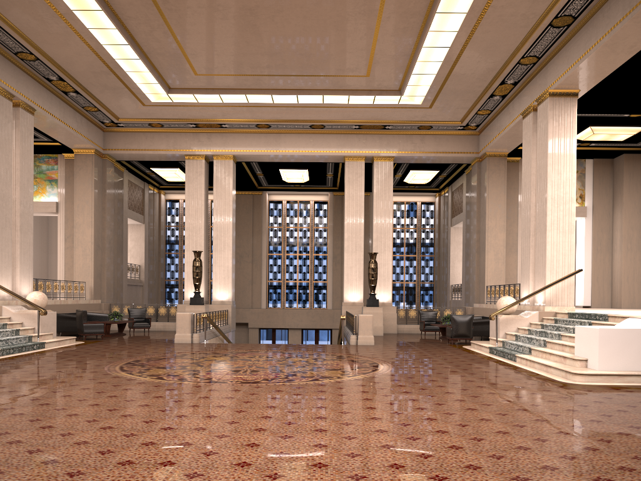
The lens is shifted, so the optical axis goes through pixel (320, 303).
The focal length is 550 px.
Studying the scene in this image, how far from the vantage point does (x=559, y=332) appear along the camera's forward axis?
1145 cm

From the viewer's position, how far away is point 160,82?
15.7 m

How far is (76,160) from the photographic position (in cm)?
1925

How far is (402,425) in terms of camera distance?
17.7ft

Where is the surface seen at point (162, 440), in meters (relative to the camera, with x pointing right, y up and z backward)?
(-1.36, -1.18, -4.75)

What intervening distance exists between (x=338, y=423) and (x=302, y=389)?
2.03 m

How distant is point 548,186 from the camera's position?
13452 millimetres

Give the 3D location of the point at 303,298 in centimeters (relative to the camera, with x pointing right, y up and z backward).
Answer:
(-85, 27, -2731)

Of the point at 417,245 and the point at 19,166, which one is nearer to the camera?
the point at 19,166

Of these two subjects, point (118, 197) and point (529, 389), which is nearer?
point (529, 389)

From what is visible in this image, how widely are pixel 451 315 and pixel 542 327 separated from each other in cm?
280

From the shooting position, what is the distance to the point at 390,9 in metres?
11.8

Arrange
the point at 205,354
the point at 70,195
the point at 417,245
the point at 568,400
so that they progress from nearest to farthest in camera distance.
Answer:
the point at 568,400 → the point at 205,354 → the point at 70,195 → the point at 417,245

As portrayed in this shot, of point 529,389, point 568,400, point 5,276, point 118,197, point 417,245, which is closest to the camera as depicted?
point 568,400

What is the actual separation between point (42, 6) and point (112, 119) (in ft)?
23.7

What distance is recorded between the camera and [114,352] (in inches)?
473

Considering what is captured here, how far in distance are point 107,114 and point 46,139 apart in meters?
2.44

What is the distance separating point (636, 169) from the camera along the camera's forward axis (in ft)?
62.8

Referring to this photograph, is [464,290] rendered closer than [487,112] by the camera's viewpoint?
No

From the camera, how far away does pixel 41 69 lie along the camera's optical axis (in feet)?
48.1

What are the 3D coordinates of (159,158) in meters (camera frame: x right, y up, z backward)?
(-5.96, 5.39, -20.40)

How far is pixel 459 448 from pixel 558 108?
1164cm

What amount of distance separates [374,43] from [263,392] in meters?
9.93
